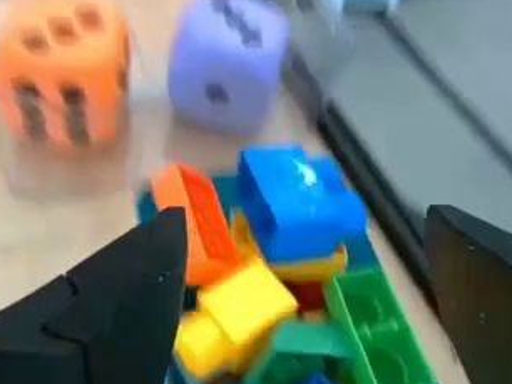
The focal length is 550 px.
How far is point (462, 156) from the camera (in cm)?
171.7
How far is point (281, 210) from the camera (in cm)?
27.4
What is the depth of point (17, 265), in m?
0.33
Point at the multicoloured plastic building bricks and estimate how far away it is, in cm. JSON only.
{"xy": [290, 207], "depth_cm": 27.7}
